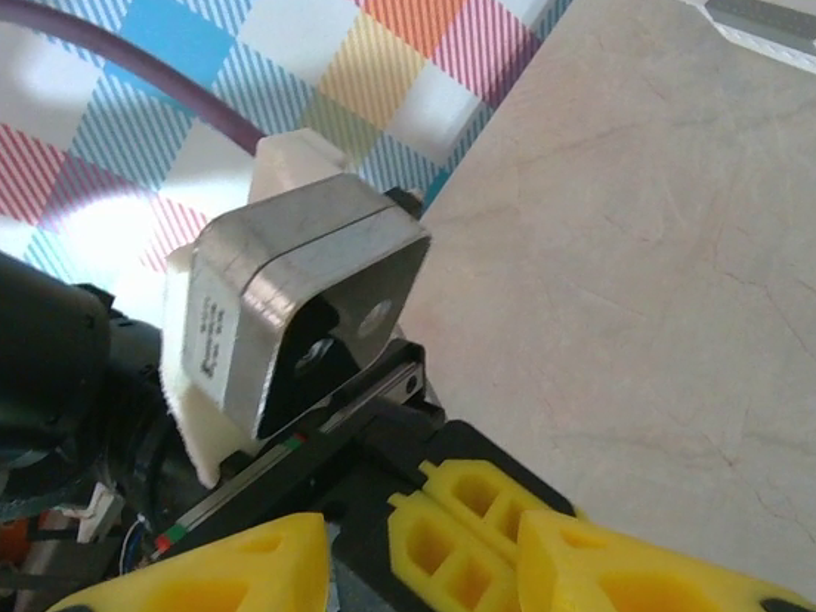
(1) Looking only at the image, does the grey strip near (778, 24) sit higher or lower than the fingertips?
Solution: higher
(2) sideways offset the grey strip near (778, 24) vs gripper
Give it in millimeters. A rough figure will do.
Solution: right by 178 millimetres
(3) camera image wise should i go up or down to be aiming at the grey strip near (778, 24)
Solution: up
